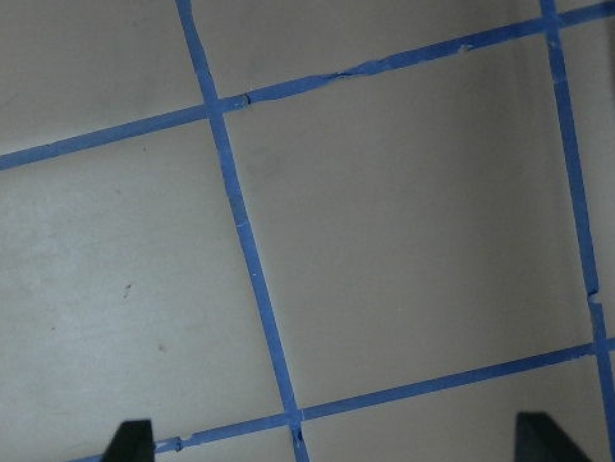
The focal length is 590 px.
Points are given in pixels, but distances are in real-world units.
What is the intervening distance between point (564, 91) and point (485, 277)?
0.142 m

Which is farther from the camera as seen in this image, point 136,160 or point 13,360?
point 13,360

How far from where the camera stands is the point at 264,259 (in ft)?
1.425

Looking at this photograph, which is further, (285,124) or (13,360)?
(13,360)

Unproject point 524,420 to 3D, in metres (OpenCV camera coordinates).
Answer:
(0.052, 0.045, 0.143)

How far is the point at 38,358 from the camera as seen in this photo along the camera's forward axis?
0.446 metres

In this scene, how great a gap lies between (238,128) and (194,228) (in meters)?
0.079

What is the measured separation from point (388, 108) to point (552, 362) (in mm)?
231

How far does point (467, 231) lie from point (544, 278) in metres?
0.068

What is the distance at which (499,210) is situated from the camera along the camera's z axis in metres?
0.431

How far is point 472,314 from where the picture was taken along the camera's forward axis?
44.7 cm

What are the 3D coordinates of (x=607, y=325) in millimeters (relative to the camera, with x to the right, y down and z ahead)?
(225, 71, 451)

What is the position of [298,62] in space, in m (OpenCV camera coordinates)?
(-0.006, -0.117, 0.405)

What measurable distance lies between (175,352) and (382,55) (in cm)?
26.5

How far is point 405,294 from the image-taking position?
44.3cm

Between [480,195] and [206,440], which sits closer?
[480,195]

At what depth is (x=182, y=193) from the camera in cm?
42.3

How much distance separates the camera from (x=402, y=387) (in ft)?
1.504

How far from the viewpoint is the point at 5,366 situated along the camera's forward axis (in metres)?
0.447

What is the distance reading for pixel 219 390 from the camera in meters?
0.455

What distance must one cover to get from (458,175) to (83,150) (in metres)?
0.267
